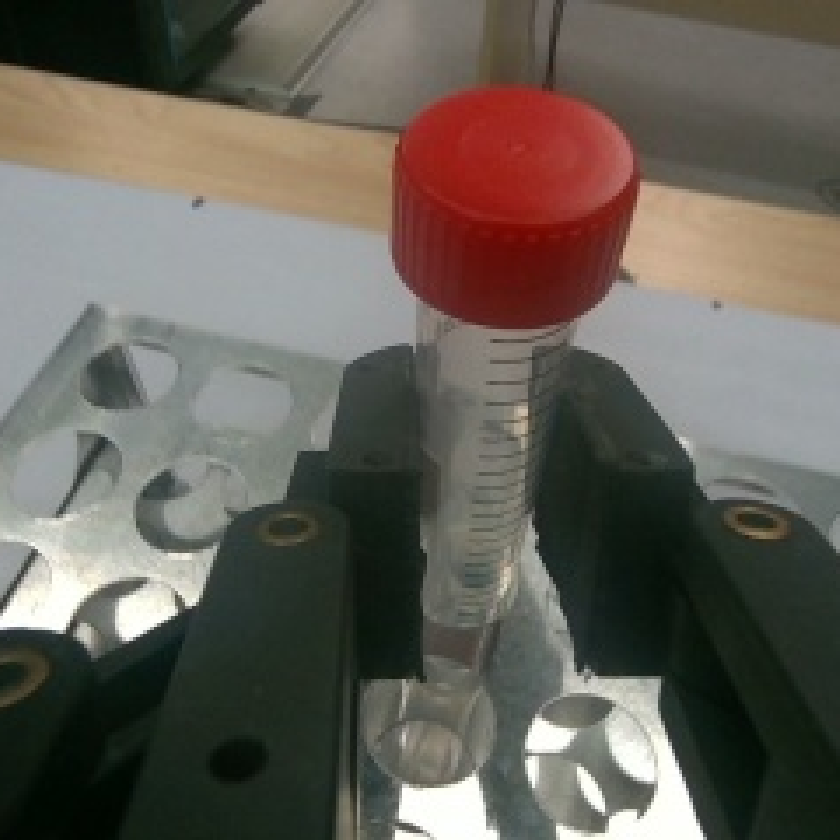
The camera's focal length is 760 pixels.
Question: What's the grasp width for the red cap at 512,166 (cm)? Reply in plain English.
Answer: It measures about 1.8 cm.

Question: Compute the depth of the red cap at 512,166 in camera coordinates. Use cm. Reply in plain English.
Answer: That's 5.6 cm.

